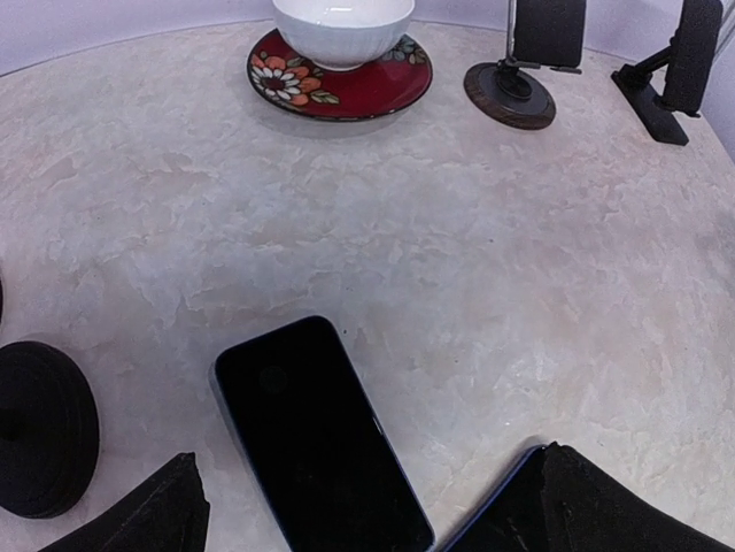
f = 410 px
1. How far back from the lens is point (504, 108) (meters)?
The depth is 0.33 meters.
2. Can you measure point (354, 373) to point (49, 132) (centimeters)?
~35 centimeters
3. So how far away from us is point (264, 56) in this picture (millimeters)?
About 314 millimeters.
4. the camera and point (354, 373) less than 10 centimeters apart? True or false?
False.
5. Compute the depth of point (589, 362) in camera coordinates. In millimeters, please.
The depth is 241 millimeters.
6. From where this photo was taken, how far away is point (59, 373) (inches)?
Approximately 7 inches.
